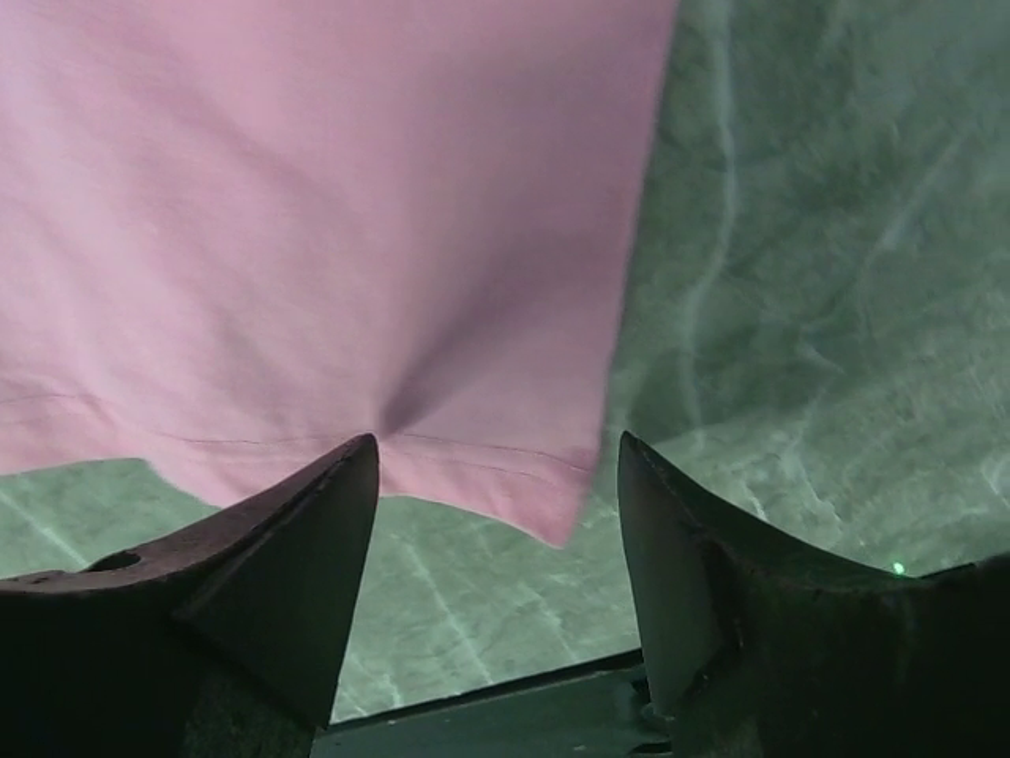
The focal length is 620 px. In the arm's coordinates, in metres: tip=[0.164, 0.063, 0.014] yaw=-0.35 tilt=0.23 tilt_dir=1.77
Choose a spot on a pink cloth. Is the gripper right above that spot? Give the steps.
Pink cloth: pixel (303, 225)
Going straight down, the gripper lands at: (500, 428)
Gap right in the image ~ -0.039 m
Gap up in the image ~ 0.053 m
Image right, in the arm's axes = (cos(yaw), sin(yaw)) = (cos(-0.35), sin(-0.35)) = (0.939, -0.343)
Image up, in the arm's axes = (-sin(yaw), cos(yaw)) = (0.343, 0.939)
Move = gap right * image right + gap up * image up = -0.039 * (0.939, -0.343) + 0.053 * (0.343, 0.939) = (-0.018, 0.063) m
Target = tip + move = (0.164, 0.063) + (-0.018, 0.063) = (0.146, 0.126) m
Length of the move = sqrt((-0.018)**2 + 0.063**2) = 0.066 m
Lined up (within 0.02 m)? 0.066 >= 0.02, so no
